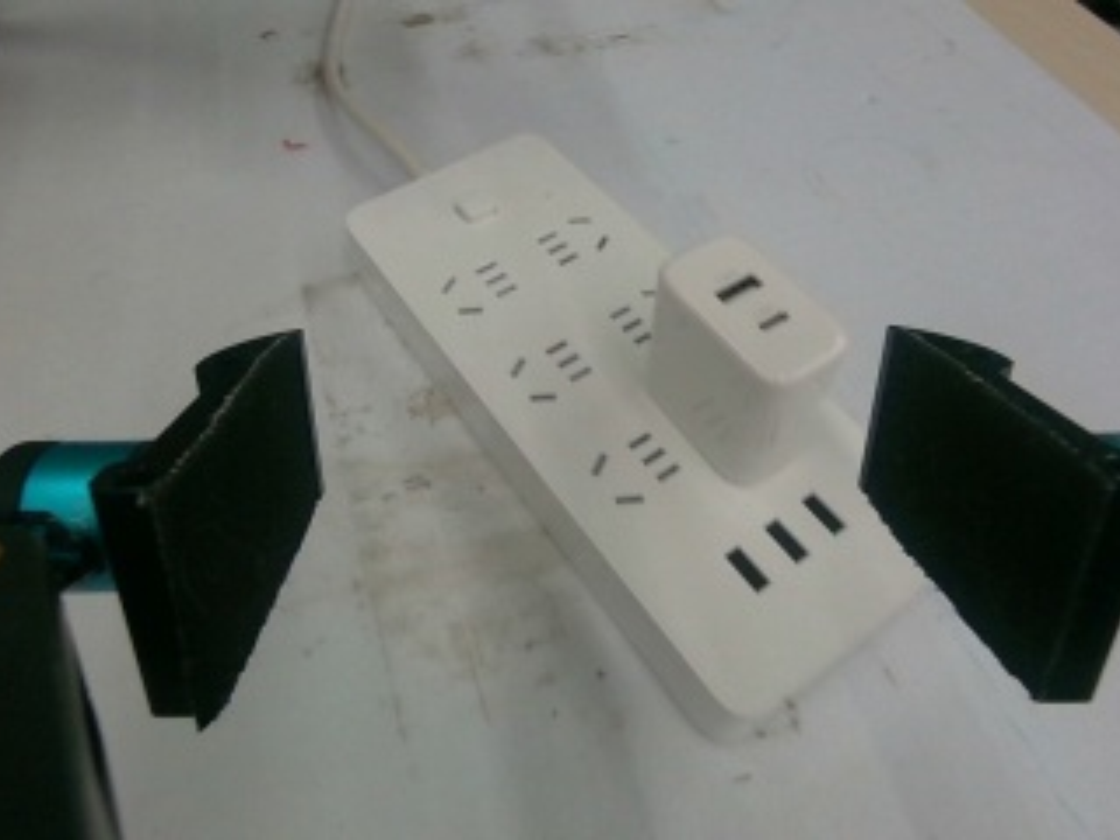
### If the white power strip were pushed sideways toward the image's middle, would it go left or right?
Left

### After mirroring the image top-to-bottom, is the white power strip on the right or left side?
Right

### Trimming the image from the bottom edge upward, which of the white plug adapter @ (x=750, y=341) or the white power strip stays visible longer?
The white plug adapter

